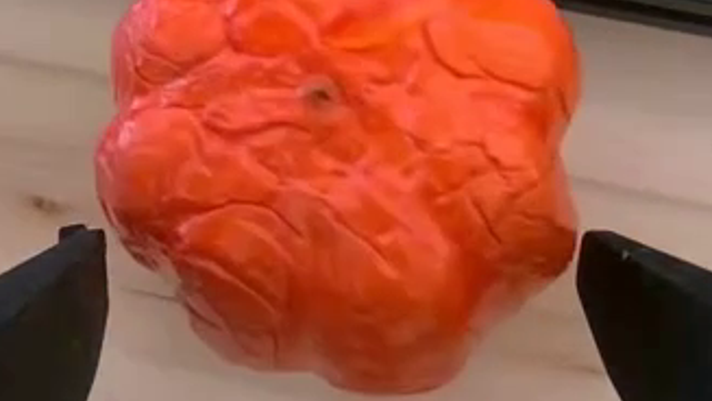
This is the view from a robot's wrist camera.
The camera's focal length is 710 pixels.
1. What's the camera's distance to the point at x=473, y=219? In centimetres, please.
The point at x=473, y=219 sits about 9.7cm away.
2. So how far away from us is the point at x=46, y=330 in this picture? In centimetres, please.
The depth is 8.0cm.
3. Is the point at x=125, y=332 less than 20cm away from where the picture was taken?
yes
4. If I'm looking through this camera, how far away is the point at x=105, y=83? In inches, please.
It's roughly 6.0in from the lens.
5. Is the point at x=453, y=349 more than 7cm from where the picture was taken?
yes
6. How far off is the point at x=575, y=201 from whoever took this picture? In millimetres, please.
Somewhere near 150mm.
